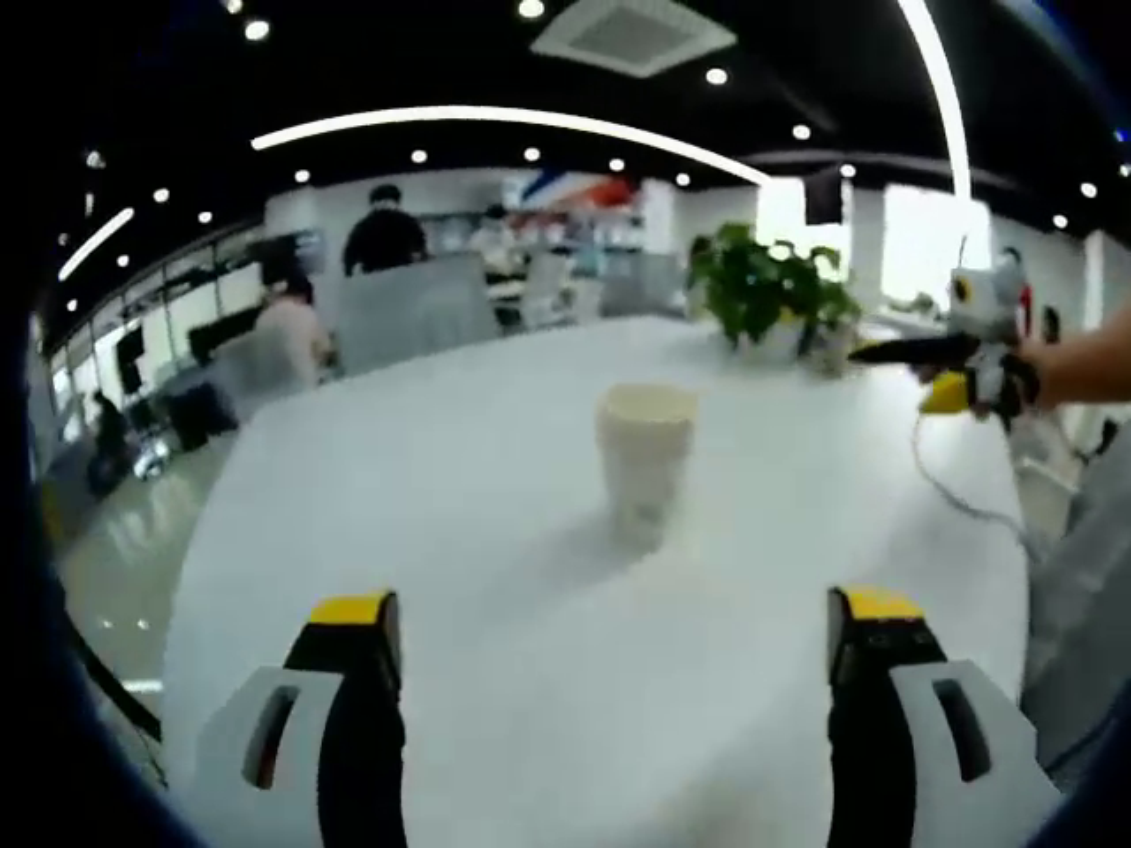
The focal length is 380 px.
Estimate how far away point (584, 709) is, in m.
0.17
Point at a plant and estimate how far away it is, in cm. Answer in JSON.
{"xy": [764, 287], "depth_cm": 64.5}
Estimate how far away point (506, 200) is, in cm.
437.6
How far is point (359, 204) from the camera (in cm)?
329.3
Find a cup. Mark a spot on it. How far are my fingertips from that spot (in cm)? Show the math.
Where the fingertips would meet: pixel (595, 580), depth ≈ 12.4 cm
Cup: pixel (645, 463), depth ≈ 24.9 cm
Ahead = object depth - fingertip depth = 24.9 - 12.4 = 12.5 cm
Right of the fingertips ≈ 3.1 cm
Down from the fingertips ≈ -3.1 cm
Distance = sqrt(ahead^2 + right^2 + down^2) = sqrt(12.5^2 + 3.1^2 + (-3.1)^2) = 13.2 cm
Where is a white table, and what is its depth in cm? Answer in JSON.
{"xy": [442, 530], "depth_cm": 30.7}
